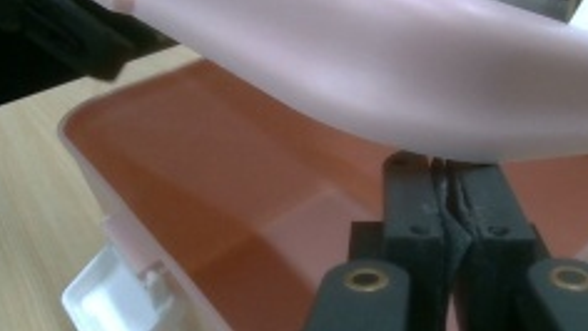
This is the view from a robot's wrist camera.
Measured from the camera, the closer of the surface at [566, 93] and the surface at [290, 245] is the surface at [566, 93].
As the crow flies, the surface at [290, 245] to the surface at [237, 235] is 3.3 centimeters.
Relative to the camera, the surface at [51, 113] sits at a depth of 54.3 centimeters.
